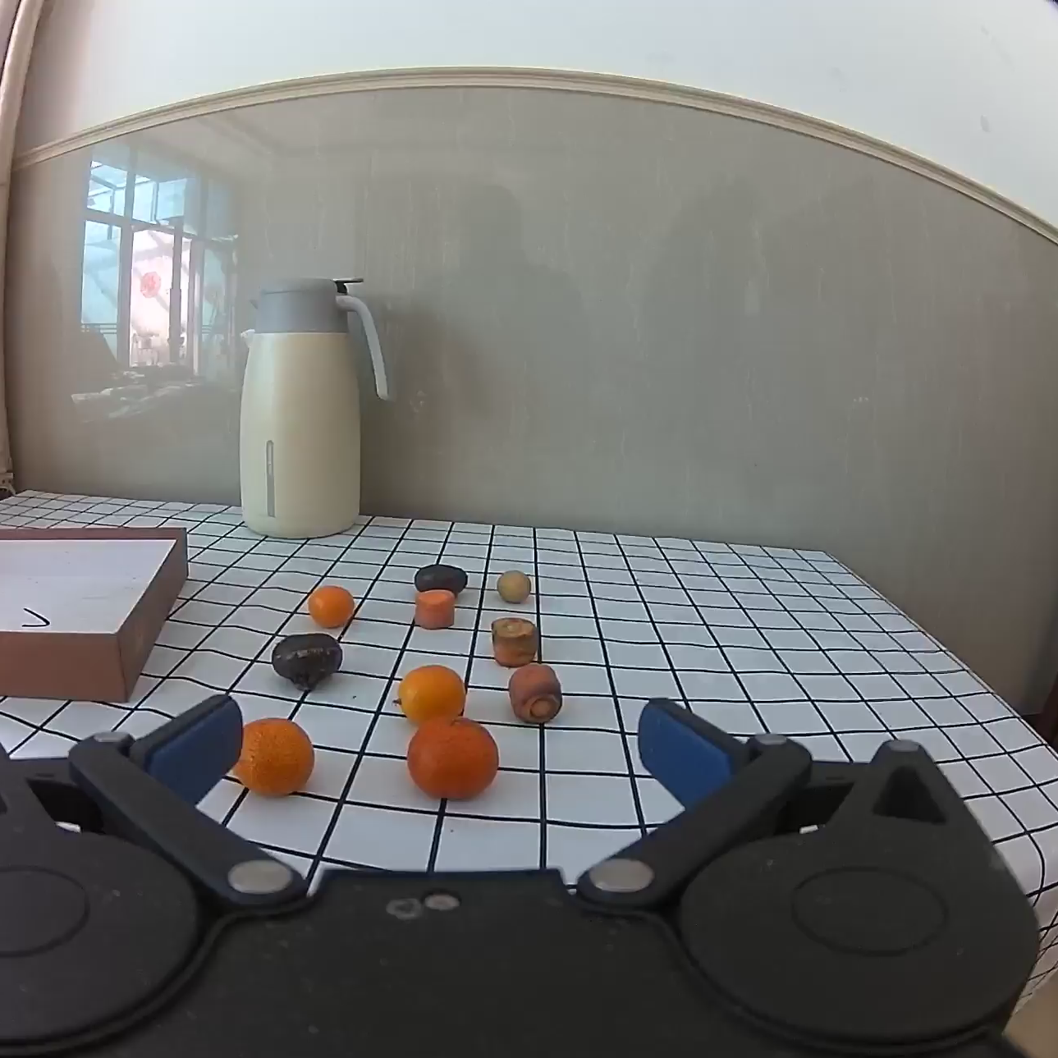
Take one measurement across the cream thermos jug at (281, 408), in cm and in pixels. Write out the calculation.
True size ~ 12.6 cm
Opposite edges: (240, 408), (359, 408)
Apparent size = 359 - 240 = 119 px
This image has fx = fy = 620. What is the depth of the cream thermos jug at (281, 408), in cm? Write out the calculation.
Depth = focal length * true size / apparent size = 620 * 12.6 / 119 = 65.6 cm
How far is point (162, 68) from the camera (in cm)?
60.9
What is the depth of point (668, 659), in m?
0.42
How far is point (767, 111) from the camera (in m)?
0.53
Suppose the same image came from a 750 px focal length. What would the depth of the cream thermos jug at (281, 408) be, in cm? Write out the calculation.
Depth = focal length * true size / apparent size = 750 * 12.6 / 119 = 79.4 cm
